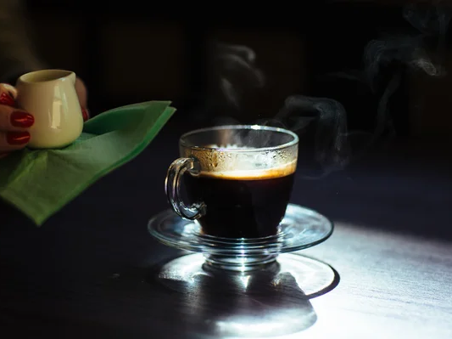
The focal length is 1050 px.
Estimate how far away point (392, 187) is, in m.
0.99
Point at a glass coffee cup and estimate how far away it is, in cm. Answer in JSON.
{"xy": [233, 179], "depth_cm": 77.9}
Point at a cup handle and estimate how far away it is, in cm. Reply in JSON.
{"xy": [175, 188], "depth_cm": 76.3}
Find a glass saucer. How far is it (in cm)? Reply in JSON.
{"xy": [243, 250], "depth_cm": 74.8}
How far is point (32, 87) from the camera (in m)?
0.75
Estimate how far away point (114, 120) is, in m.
0.80
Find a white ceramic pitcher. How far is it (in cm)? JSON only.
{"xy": [51, 107], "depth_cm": 75.0}
